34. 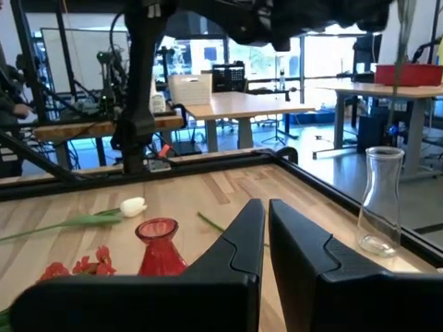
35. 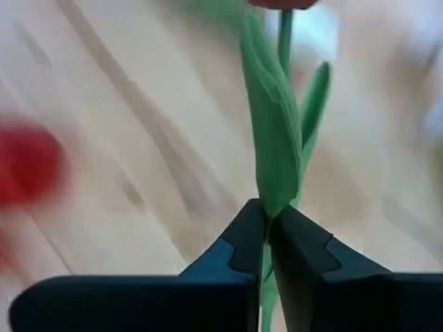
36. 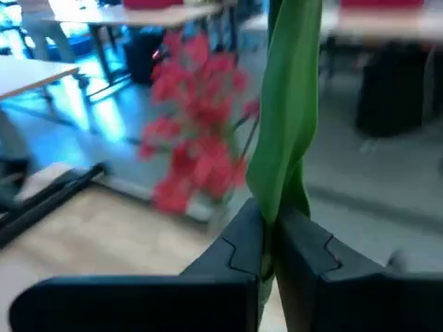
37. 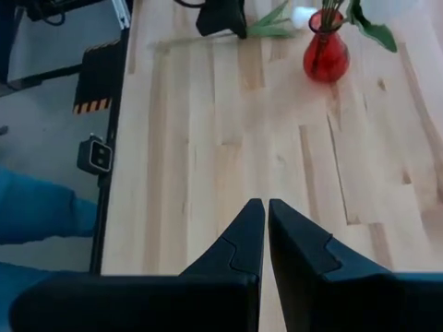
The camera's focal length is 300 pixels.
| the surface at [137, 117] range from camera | 0.55 meters |
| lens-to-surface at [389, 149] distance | 0.38 meters |
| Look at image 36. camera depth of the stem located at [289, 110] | 0.09 meters |
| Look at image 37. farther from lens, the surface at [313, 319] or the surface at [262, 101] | The surface at [262, 101] |
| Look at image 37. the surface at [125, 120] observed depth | 0.55 meters |
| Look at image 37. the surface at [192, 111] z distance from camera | 0.51 meters |
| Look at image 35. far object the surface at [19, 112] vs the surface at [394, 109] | The surface at [19, 112] |
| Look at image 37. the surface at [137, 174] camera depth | 0.50 meters |
